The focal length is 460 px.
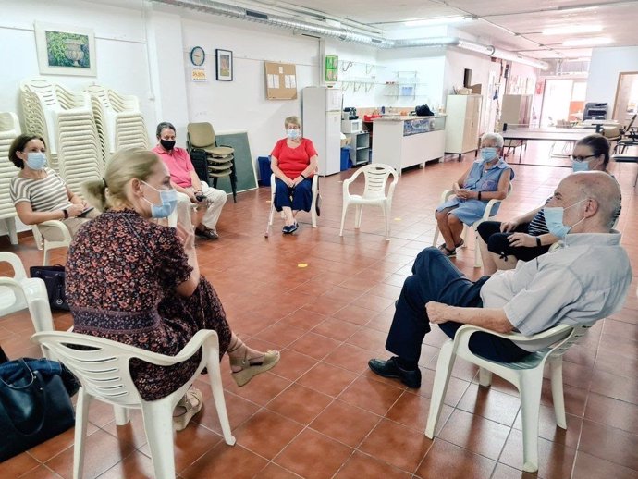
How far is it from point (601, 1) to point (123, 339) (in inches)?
346

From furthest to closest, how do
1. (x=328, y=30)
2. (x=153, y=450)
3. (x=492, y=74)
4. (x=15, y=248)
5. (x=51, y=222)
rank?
(x=492, y=74) > (x=328, y=30) > (x=15, y=248) > (x=51, y=222) > (x=153, y=450)

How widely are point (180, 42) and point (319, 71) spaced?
3.23 m

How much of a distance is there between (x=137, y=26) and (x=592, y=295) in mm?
5786

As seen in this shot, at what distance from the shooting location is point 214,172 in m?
6.23

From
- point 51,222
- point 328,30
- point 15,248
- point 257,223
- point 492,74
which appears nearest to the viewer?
point 51,222

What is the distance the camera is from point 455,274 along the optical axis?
82.4 inches

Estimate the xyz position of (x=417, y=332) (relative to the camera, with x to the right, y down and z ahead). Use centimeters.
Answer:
(47, 44, 221)

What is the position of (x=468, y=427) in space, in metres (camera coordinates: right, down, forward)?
(0.65, 0.82, 2.01)

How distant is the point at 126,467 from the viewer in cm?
181

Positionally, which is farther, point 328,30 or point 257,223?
point 328,30

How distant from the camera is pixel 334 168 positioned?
8523mm

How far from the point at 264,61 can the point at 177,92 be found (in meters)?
1.94

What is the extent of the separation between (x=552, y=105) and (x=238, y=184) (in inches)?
773

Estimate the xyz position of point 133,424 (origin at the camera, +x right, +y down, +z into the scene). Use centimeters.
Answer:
(-82, 82, 205)

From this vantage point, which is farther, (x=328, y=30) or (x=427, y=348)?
(x=328, y=30)

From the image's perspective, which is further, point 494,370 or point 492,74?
point 492,74

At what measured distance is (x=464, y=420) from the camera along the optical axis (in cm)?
205

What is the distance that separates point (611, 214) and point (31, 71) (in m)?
5.24

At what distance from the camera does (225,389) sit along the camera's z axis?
229cm

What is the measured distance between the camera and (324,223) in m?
5.32

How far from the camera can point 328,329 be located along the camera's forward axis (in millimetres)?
2869

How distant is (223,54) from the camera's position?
6688 mm
